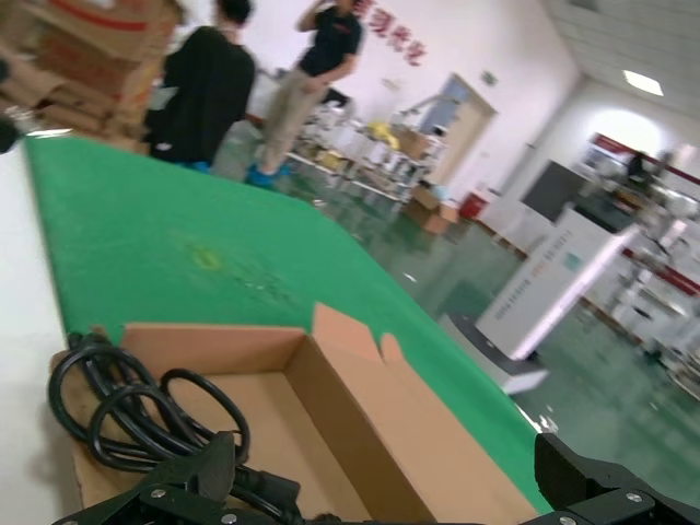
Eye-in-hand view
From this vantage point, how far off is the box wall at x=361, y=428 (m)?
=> 0.372
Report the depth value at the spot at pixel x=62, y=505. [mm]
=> 245
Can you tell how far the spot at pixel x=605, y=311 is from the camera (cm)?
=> 253.0
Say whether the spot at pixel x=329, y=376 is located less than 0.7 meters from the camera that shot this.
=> Yes
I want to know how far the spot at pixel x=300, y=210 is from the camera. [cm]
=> 91.2
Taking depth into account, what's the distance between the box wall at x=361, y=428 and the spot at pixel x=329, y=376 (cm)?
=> 5.7
